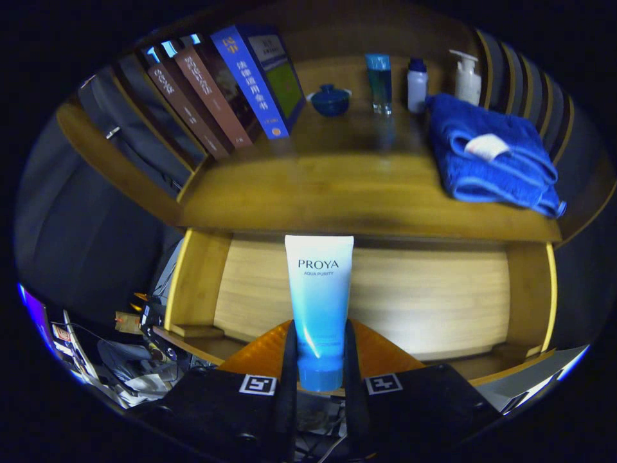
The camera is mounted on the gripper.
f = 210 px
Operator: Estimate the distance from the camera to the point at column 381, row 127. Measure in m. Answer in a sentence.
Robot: The distance between the camera and the point at column 381, row 127 comes out to 0.271 metres.
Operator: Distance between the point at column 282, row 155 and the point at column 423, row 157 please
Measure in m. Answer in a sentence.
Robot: In the real scene, the point at column 282, row 155 and the point at column 423, row 157 are separated by 0.194 metres, point to point.
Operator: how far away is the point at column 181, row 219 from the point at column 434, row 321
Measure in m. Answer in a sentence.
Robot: The point at column 181, row 219 lies at a distance from the point at column 434, row 321 of about 0.395 metres.
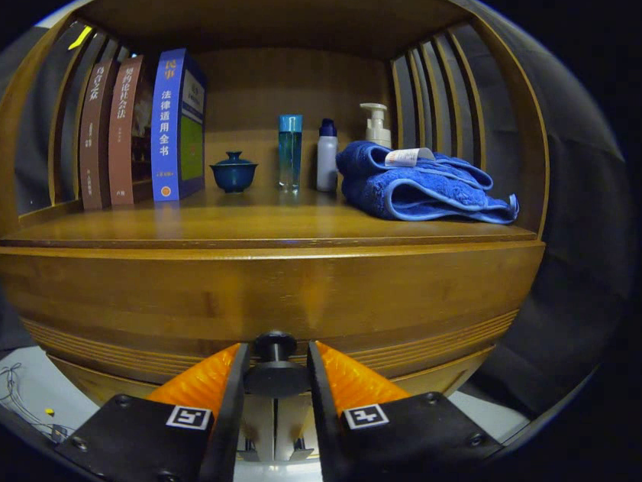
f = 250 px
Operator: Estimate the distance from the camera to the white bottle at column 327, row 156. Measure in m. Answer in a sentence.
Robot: The distance between the camera and the white bottle at column 327, row 156 comes out to 0.372 metres.
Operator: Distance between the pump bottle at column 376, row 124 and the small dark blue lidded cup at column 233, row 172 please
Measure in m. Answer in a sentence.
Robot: In the real scene, the pump bottle at column 376, row 124 and the small dark blue lidded cup at column 233, row 172 are separated by 0.252 metres, point to point.
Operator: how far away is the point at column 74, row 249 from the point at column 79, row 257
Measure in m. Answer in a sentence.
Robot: The point at column 74, row 249 lies at a distance from the point at column 79, row 257 of about 0.018 metres.
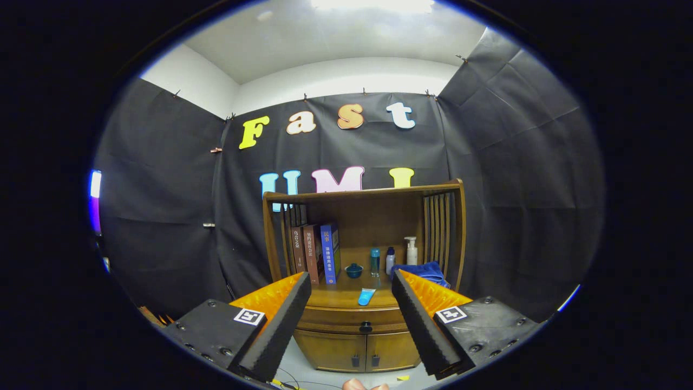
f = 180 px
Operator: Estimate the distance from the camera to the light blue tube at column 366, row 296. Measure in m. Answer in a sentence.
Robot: The distance between the camera and the light blue tube at column 366, row 296 comes out to 0.480 metres.
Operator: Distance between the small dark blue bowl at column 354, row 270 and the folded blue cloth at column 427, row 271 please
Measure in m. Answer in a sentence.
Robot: In the real scene, the small dark blue bowl at column 354, row 270 and the folded blue cloth at column 427, row 271 are separated by 0.282 metres, point to point.
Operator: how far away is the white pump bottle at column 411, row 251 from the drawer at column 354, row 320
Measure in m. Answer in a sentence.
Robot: The white pump bottle at column 411, row 251 lies at a distance from the drawer at column 354, row 320 of about 0.379 metres.
